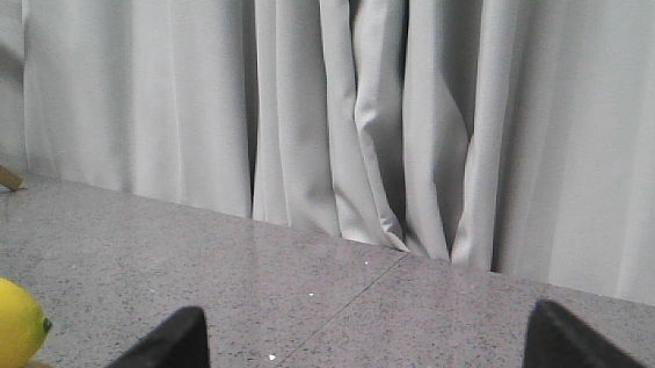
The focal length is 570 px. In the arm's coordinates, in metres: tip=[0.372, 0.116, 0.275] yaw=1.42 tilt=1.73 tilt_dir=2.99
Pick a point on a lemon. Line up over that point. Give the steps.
Lemon: pixel (24, 325)
Spot straight below the gripper: below the image
Gap right in the image ≈ -0.178 m
Gap up in the image ≈ 0.169 m
Image right, in the arm's axes = (cos(yaw), sin(yaw)) = (cos(1.42), sin(1.42)) = (0.150, 0.989)
Image up, in the arm's axes = (-sin(yaw), cos(yaw)) = (-0.989, 0.150)
Move = gap right × image right + gap up × image up = -0.178 × (0.150, 0.989) + 0.169 × (-0.989, 0.150) = (-0.194, -0.151) m
New position = tip + move = (0.372, 0.116) + (-0.194, -0.151) = (0.178, -0.035) m
Length of the move = √((-0.194)² + (-0.151)²) = 0.246 m
Lined up already (within 0.02 m)? 0.246 ≥ 0.02, so no
